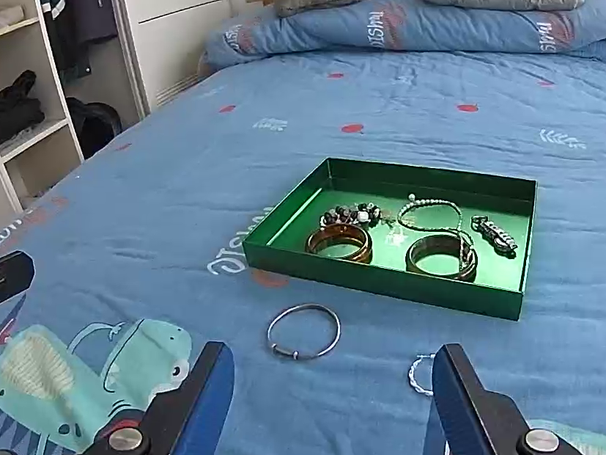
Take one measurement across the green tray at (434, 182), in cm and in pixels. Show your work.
Actual size ≈ 30.8 cm
Opposite edges: (275, 208), (529, 251)
Size in pixels = √((529 − 275)² + (251 − 208)²) = 258 px
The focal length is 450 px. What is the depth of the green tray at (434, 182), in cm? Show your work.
Depth = focal length × actual size ÷ size in pixels = 450 × 30.8 ÷ 258 = 53.7 cm
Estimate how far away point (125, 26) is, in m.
1.44
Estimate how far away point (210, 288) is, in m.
0.49
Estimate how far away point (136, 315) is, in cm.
46.9
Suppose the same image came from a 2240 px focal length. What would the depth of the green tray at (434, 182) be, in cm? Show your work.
Depth = focal length × actual size ÷ size in pixels = 2240 × 30.8 ÷ 258 = 267.4 cm
